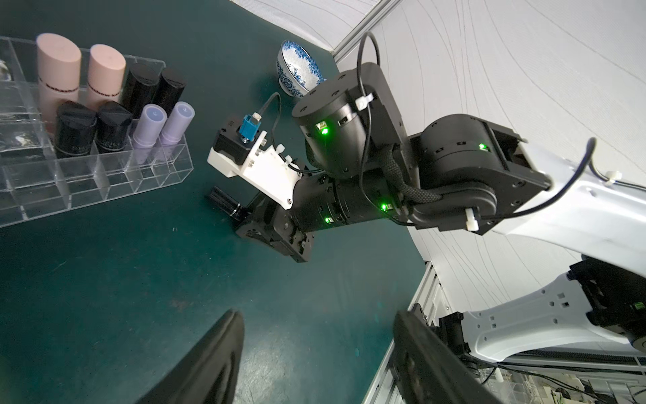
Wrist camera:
shallower of pixel (531, 250) and pixel (432, 206): pixel (432, 206)
estimated 3D distance, pixel (432, 206) to the eight lipsticks at (113, 122): 24 centimeters
pixel (335, 386) ↔ pixel (293, 268) distance: 17 centimeters
distance from camera to the eight lipsticks at (113, 122): 17 centimeters
pixel (445, 332) distance from viewpoint: 45 centimeters
nearer of pixel (335, 386) and pixel (300, 109): pixel (300, 109)
